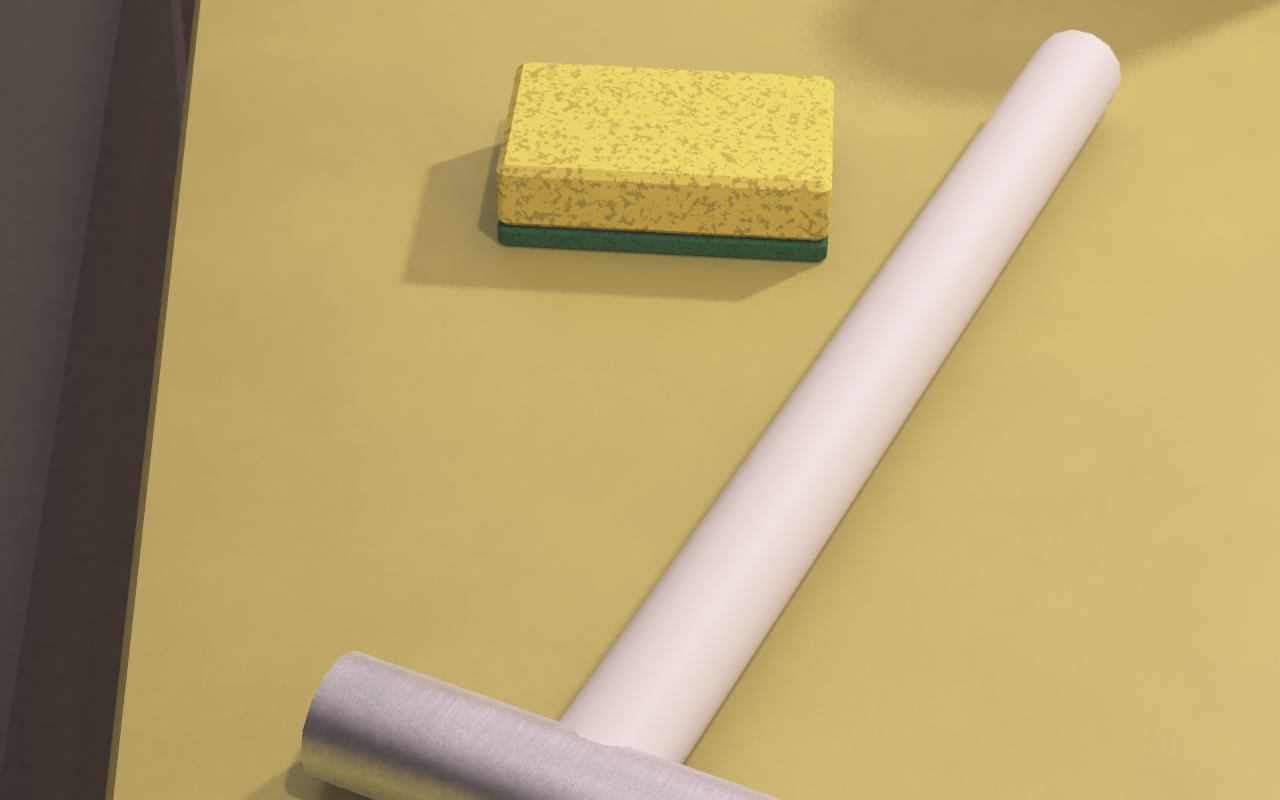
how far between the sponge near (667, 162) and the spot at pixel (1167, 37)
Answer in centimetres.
approx. 18.6 cm
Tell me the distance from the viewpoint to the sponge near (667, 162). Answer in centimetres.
approx. 68.7 cm
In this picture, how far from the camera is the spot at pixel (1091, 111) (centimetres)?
approx. 72.4 cm
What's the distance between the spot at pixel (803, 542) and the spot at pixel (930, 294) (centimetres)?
approx. 9.2 cm
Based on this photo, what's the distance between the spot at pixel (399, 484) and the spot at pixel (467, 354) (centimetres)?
approx. 5.2 cm
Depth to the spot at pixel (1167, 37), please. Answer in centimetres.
approx. 79.0 cm
